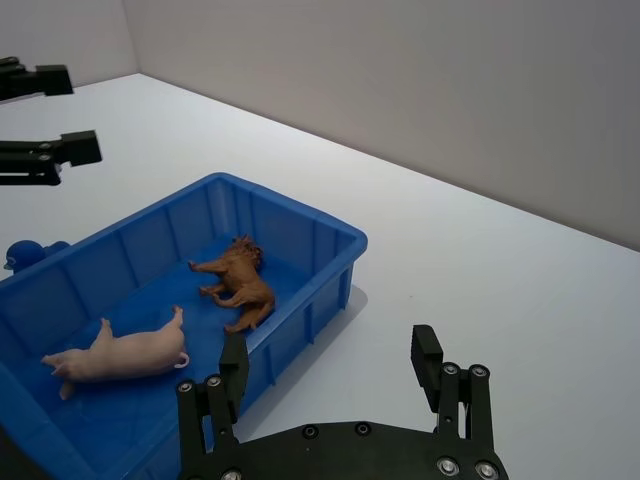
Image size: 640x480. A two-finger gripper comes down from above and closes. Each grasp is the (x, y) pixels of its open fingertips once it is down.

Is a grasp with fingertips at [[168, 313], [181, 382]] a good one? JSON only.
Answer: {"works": true}

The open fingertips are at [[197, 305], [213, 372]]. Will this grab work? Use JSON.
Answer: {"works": false, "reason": "slips"}

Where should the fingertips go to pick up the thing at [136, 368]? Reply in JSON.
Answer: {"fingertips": [[156, 324], [179, 395]]}

